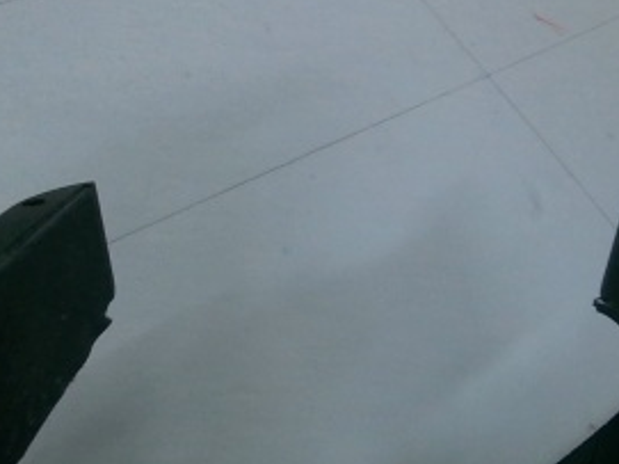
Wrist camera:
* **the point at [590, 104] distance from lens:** 17.5 cm
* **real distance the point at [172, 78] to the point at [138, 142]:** 2.6 cm
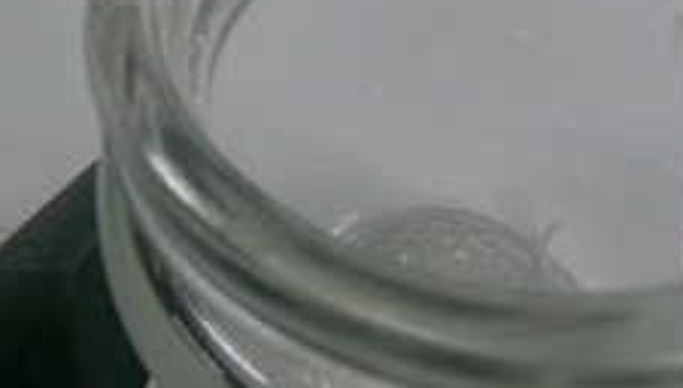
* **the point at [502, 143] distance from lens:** 17.5 cm
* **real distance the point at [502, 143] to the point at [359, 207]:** 4.3 cm
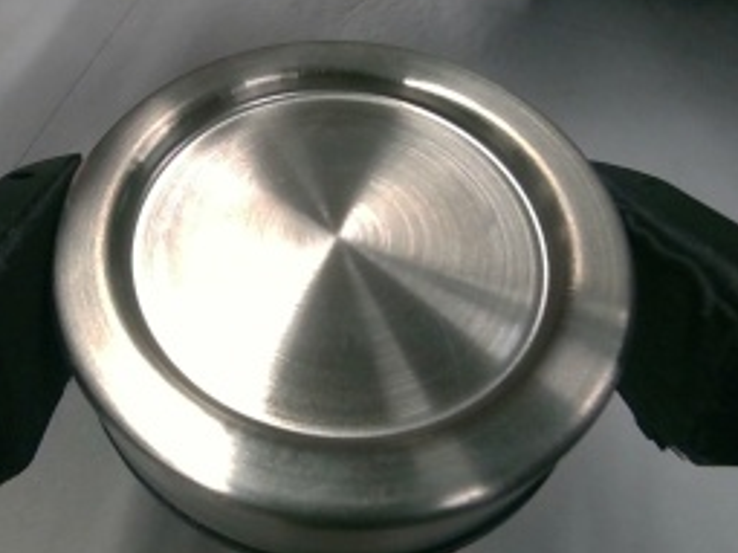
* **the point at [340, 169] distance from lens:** 8.8 cm
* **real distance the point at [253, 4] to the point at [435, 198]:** 14.6 cm
